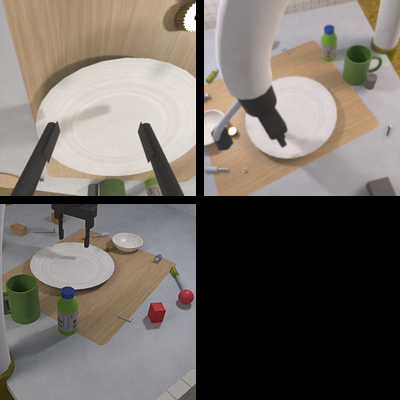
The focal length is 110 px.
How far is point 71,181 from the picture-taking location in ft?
1.073

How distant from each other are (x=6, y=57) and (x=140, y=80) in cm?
15.8

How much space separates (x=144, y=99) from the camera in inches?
6.33

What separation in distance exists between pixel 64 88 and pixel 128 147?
0.177 m

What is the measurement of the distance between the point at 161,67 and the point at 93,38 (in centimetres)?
7.8

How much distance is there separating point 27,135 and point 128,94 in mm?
197

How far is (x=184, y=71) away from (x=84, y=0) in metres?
0.123

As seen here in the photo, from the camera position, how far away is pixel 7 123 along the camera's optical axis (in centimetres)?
19.7

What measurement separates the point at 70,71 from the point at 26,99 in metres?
0.082

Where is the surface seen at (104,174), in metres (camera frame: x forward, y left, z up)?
(0.254, -0.016, -0.172)

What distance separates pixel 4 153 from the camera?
9.74 inches

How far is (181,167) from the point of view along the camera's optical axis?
281 millimetres

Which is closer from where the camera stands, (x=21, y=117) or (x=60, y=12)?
(x=60, y=12)

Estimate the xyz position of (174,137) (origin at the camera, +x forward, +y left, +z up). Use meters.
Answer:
(0.196, -0.136, -0.070)

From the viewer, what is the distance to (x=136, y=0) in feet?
0.341

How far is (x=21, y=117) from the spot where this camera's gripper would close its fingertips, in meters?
0.141

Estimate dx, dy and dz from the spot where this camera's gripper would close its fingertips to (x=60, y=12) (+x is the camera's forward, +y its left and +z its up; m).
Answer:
(-0.013, 0.038, 0.113)

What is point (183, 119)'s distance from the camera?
0.170m

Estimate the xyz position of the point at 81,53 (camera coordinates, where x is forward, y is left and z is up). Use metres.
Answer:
(0.131, 0.018, 0.051)

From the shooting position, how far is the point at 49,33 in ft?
0.395

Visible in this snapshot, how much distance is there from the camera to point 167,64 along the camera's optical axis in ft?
0.374
